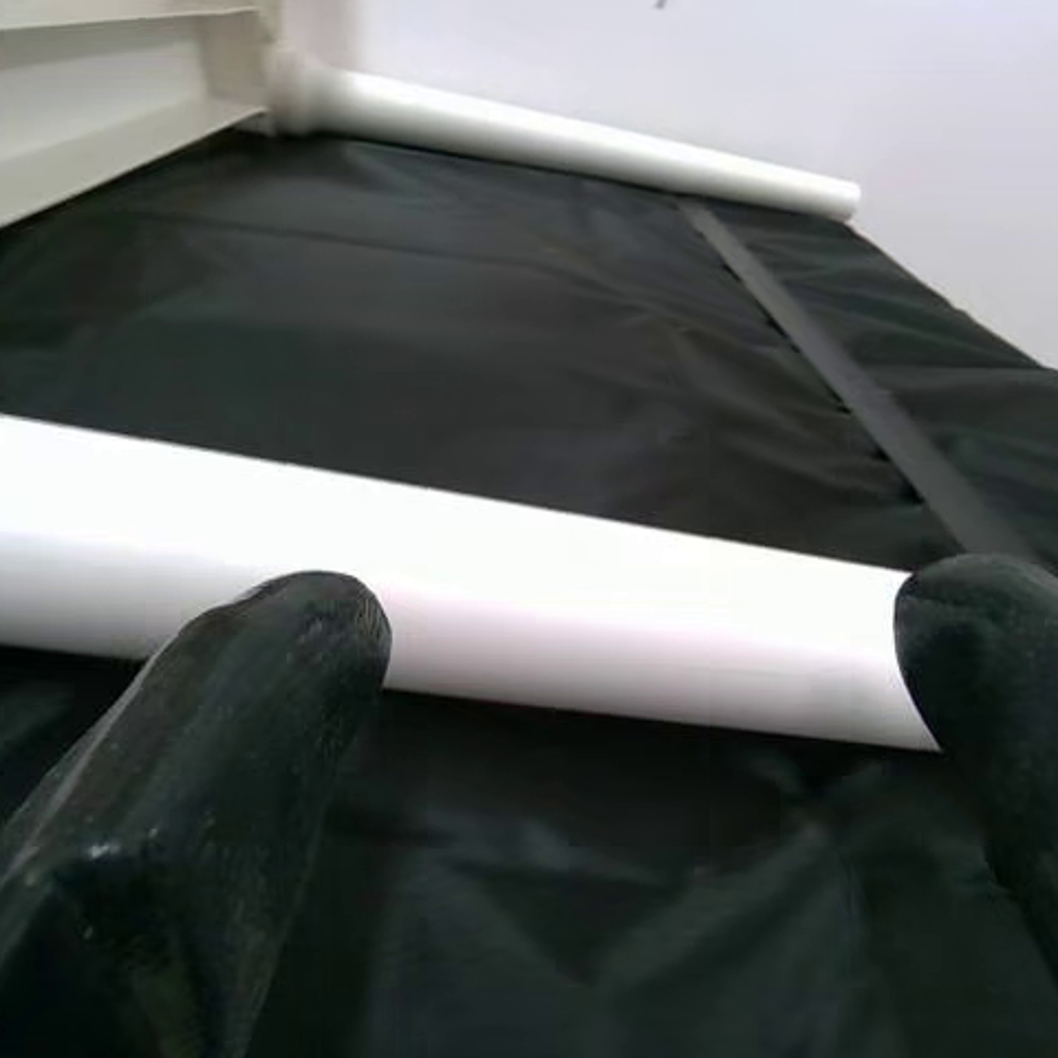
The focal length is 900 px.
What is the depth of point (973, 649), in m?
0.086
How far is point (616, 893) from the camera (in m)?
0.114
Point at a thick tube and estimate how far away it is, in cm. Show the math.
Position in the image: (316, 98)
Endpoints: (270, 86), (809, 213)
Span in pixels = sqrt((809 - 270)^2 + (213 - 86)^2) = 554 px
Real span ≈ 34.1 cm
Depth = focal length * real span / span in pixels = 900 * 34.1 / 554 = 55.4 cm
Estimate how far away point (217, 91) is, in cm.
48.9
